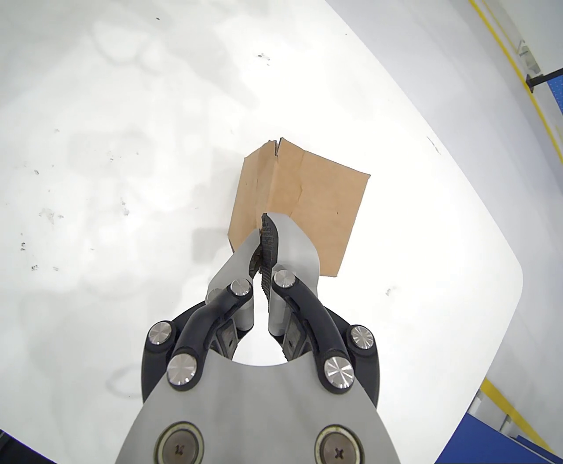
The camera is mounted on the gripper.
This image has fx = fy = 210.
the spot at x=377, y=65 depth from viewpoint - 27.0 cm.
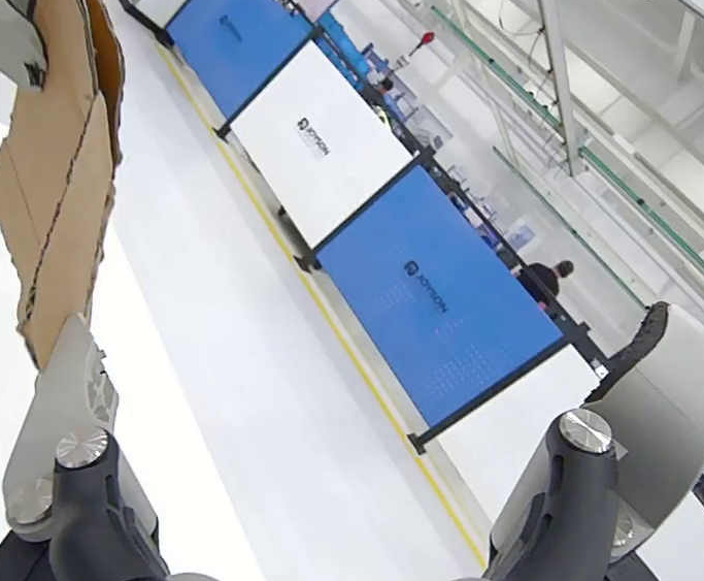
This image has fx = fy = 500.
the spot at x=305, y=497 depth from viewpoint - 168.5 cm.
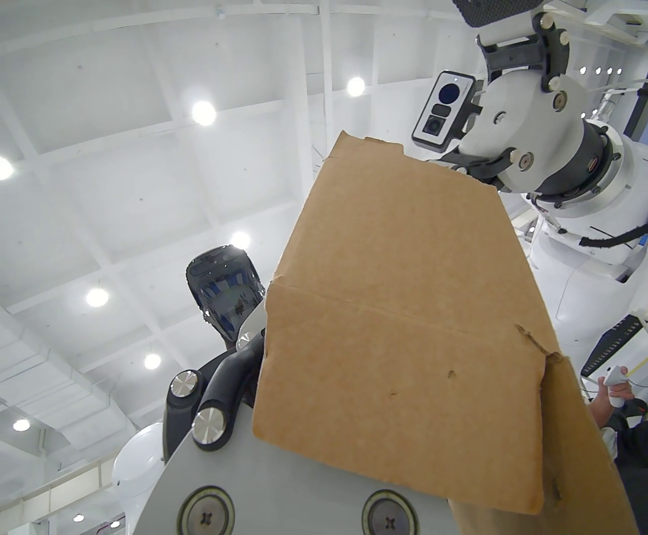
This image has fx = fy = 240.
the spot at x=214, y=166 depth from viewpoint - 337.5 cm.
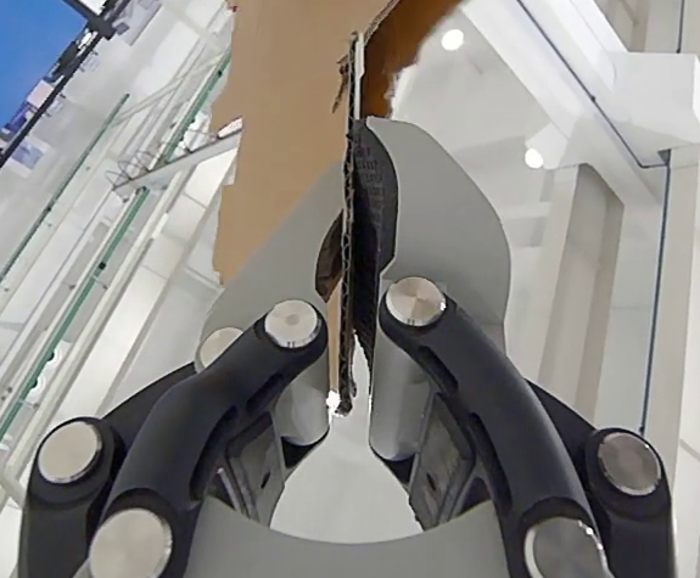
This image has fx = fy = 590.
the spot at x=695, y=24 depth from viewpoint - 327.0 cm.
